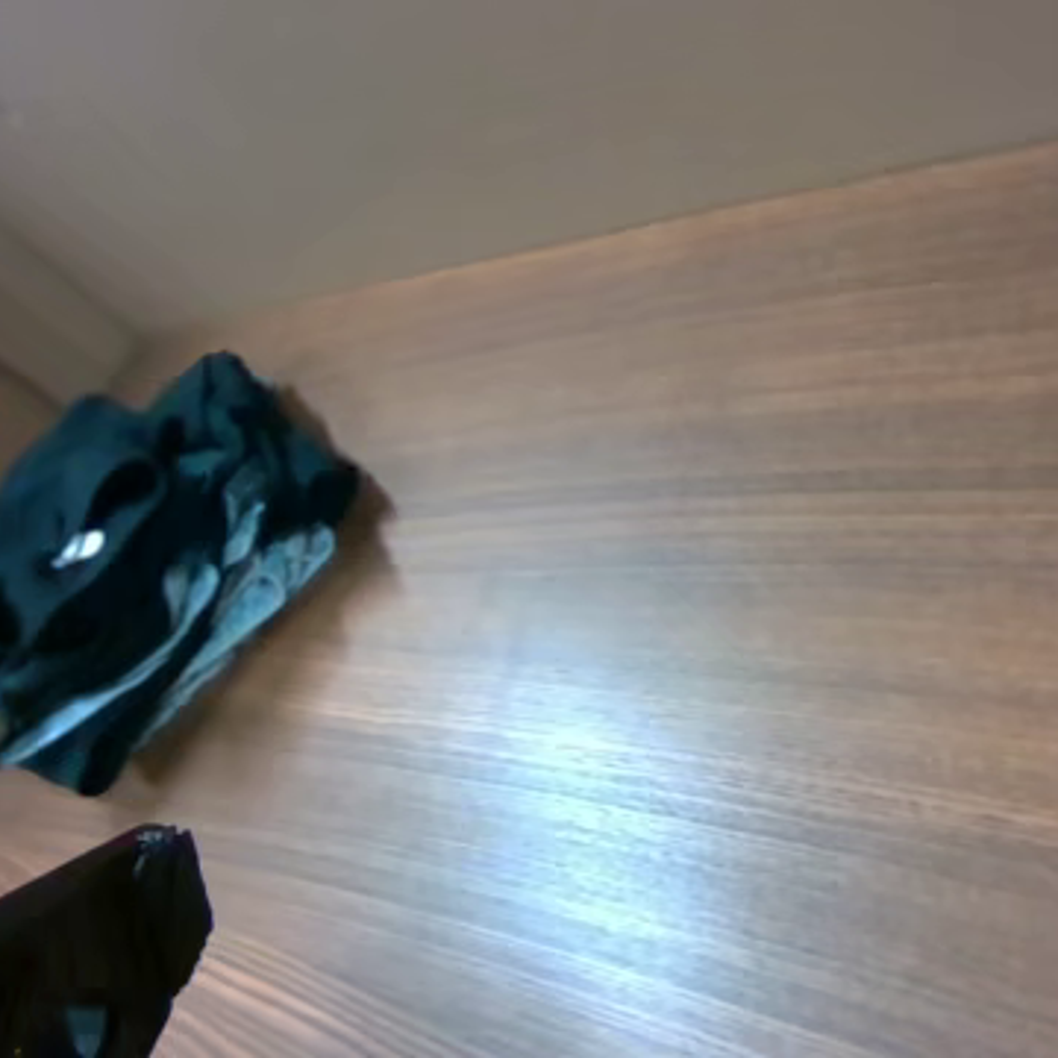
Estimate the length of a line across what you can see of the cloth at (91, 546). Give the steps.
True span ≈ 19.1 cm
Opposite edges: (13, 470), (219, 671)
Apparent span = √((219 − 13)² + (671 − 470)²) = 288 px
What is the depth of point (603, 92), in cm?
57.3
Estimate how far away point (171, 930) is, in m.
0.091
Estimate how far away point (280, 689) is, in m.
0.584
